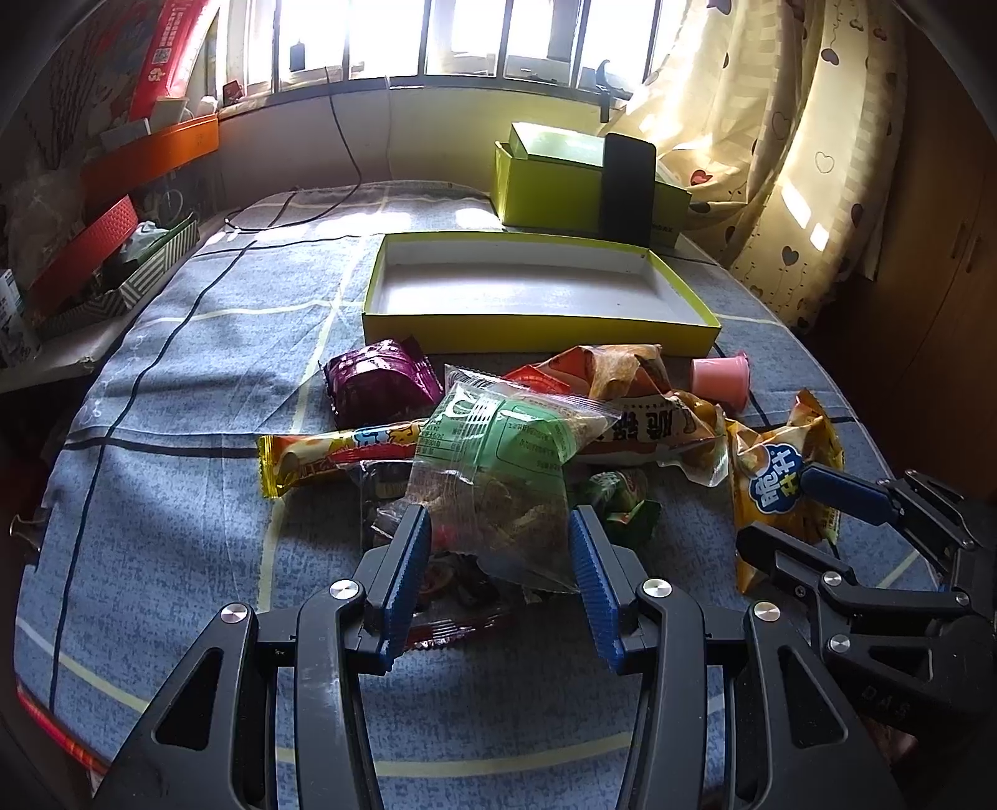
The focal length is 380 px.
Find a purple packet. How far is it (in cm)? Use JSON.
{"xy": [377, 381], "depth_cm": 19.4}
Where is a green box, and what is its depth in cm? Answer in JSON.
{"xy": [549, 181], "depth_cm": 41.5}
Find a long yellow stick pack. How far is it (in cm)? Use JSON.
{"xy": [324, 455], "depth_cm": 16.8}
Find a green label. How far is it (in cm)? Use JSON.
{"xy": [499, 462], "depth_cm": 12.3}
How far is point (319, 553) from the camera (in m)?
0.156
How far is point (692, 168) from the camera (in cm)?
56.8
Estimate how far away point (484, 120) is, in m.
0.536
